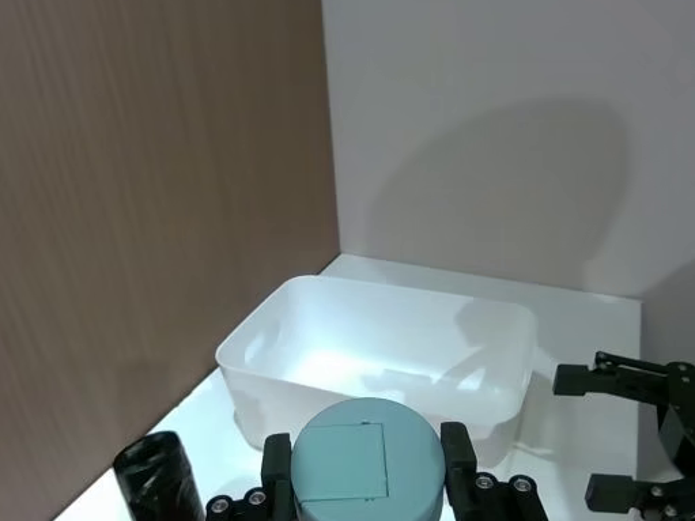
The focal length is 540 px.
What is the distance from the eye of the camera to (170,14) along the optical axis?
0.555 m

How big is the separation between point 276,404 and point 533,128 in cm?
51.6

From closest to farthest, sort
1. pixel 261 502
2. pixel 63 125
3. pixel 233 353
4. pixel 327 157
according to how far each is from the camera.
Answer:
pixel 261 502
pixel 63 125
pixel 233 353
pixel 327 157

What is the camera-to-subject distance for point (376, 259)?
3.155ft

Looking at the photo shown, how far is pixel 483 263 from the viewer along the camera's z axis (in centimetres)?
87.2

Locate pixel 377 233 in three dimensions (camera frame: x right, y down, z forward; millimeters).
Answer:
(52, -47, 939)

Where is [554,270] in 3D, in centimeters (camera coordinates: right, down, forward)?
(31.8, 1.5, 82.4)

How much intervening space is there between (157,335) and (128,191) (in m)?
0.168

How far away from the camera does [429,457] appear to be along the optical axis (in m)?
0.170

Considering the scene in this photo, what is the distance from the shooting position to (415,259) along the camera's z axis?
925 mm

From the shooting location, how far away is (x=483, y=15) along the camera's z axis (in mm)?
717

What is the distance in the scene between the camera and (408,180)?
869 mm

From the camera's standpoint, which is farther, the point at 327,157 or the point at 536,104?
the point at 327,157

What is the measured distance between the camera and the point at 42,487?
49.6cm

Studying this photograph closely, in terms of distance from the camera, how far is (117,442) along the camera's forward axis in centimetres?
57.2

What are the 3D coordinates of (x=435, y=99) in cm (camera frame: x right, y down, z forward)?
(13.0, -23.6, 79.4)

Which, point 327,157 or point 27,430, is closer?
point 27,430

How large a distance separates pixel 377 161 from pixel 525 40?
0.930ft

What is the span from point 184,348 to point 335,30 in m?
0.519

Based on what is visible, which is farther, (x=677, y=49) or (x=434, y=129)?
(x=434, y=129)

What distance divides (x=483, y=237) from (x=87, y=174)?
0.582 meters

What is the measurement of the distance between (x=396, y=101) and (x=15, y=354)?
0.609 m

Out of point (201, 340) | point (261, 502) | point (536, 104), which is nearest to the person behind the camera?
point (261, 502)
